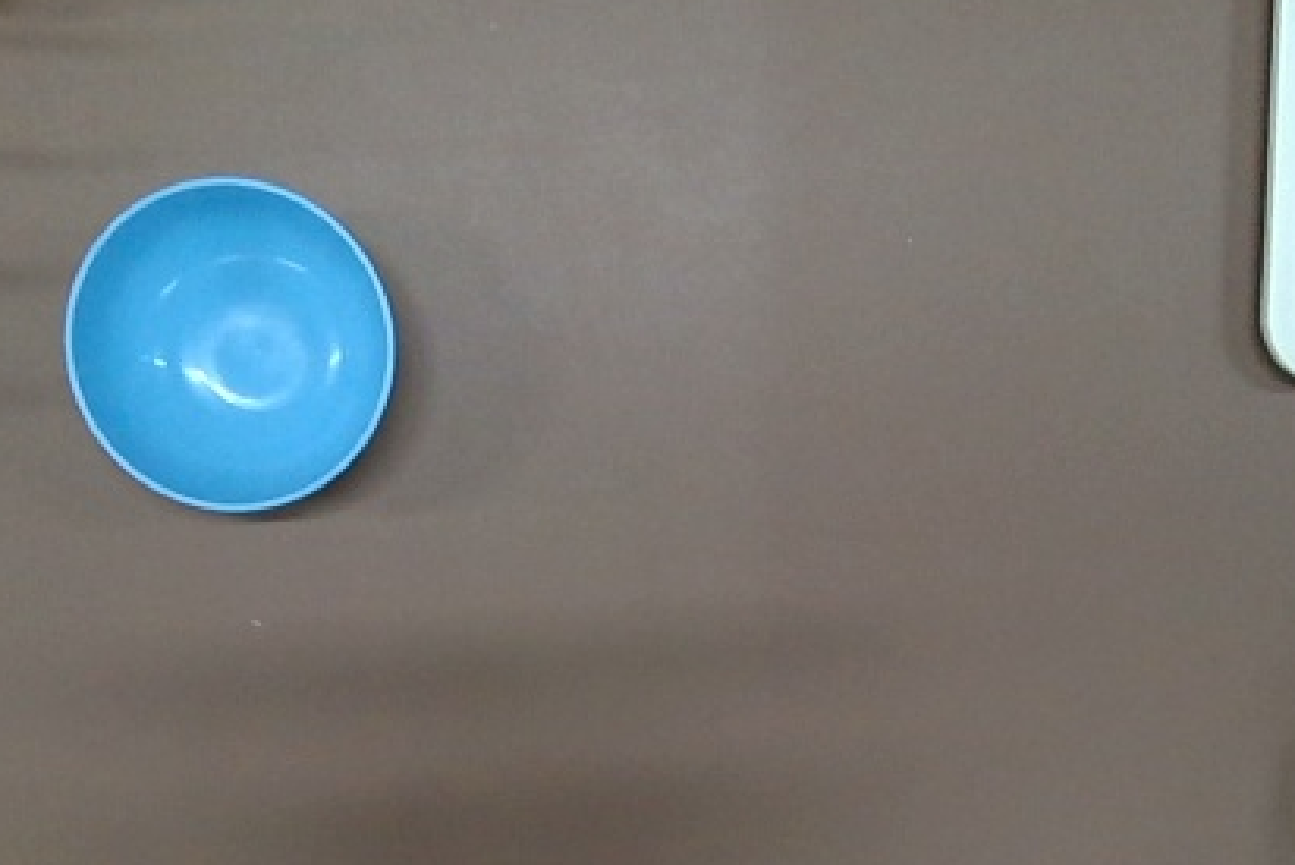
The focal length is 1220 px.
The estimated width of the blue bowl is one hundred thirty-four millimetres.
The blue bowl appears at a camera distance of five hundred thirty-one millimetres.
